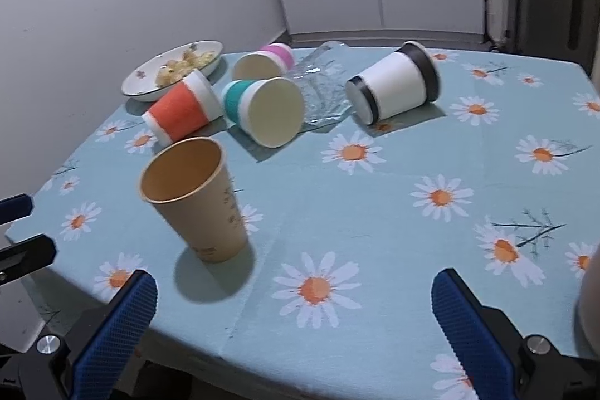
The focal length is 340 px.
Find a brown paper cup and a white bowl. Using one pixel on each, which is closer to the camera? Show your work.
Brown paper cup: at (185, 180), depth ~ 27.8 cm
White bowl: at (139, 85), depth ~ 60.5 cm
Comparison: 27.8 < 60.5
Closer: brown paper cup
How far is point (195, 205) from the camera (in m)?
0.226
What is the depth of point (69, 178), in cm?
44.7
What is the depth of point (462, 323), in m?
0.085
